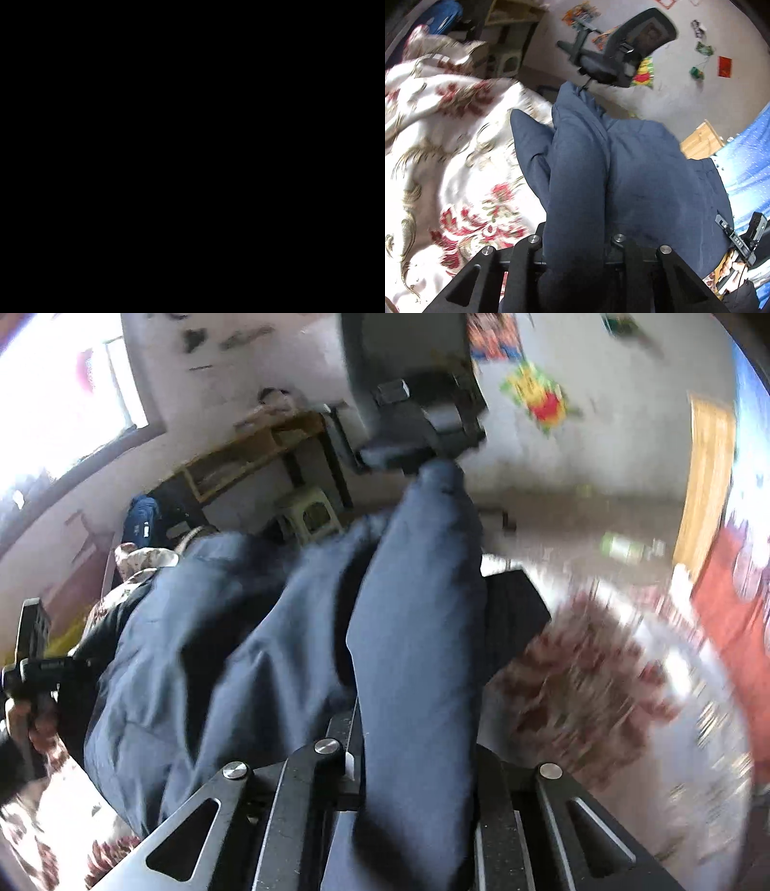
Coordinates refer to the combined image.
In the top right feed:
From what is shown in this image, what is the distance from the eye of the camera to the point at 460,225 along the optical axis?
0.472 ft

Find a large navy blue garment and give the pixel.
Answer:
(628, 171)

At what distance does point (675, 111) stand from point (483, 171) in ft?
7.45

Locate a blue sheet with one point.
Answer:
(753, 158)

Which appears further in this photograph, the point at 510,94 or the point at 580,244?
the point at 510,94

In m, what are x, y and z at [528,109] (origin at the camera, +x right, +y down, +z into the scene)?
(-0.106, -0.104, 0.314)

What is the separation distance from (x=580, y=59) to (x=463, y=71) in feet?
2.12

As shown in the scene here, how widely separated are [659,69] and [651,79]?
6.39 inches

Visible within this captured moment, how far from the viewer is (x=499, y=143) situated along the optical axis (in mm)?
244

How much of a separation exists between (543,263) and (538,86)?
1.25 m

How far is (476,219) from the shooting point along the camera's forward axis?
16.2 cm

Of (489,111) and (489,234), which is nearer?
(489,234)

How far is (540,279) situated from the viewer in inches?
2.21

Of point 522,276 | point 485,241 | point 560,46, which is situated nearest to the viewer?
point 522,276

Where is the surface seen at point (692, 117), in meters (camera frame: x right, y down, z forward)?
(1.703, -0.623, 1.780)

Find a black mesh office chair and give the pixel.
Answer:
[628,50]

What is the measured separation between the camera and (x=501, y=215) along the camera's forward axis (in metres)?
0.18

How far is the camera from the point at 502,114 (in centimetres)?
27.2

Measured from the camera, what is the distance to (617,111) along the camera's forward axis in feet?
5.57

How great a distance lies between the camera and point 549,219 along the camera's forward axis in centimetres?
7.9
